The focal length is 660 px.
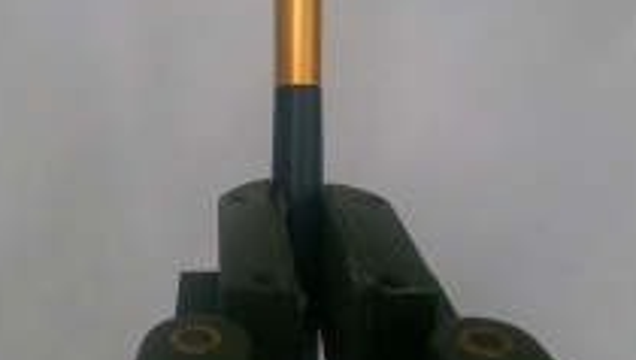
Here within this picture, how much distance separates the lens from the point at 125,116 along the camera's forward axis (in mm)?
156

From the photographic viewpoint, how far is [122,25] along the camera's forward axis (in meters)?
0.16

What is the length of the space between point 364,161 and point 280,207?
0.06 meters

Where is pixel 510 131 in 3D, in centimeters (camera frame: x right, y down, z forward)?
(4.7, -1.2, 17.2)

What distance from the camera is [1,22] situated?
15.6 centimetres

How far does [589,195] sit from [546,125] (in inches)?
0.79

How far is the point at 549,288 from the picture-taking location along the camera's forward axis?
165mm

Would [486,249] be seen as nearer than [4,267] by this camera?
No

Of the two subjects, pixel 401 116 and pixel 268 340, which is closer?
pixel 268 340

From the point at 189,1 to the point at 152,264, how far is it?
2.61 inches

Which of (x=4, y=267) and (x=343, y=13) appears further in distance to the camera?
(x=343, y=13)

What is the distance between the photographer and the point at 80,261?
148 millimetres

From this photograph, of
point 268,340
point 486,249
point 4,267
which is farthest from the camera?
point 486,249

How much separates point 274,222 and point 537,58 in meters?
0.11

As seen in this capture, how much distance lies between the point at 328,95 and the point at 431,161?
3.0cm

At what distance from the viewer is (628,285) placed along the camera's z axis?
169 millimetres

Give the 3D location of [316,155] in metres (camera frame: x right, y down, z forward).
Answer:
(-0.001, -0.004, 0.110)

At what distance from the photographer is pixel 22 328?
142 mm

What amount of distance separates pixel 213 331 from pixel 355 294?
0.063 feet

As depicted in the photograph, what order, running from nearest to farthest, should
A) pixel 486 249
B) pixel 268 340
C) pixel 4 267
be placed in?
pixel 268 340 → pixel 4 267 → pixel 486 249

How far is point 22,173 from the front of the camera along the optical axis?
0.15 m

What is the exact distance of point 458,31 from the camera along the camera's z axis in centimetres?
17.5

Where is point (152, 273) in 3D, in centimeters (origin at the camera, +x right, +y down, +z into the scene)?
(-3.9, 2.2, 15.0)
